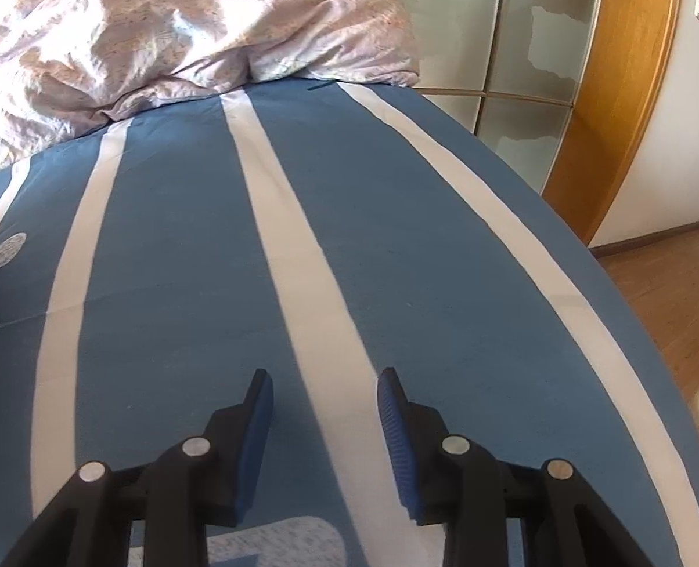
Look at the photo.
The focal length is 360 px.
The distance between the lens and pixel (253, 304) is 6 in.
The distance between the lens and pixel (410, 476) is 3 in.
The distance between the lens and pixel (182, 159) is 10 in.
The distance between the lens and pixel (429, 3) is 27 in.
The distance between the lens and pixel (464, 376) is 5 in.
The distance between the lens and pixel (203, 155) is 10 in.
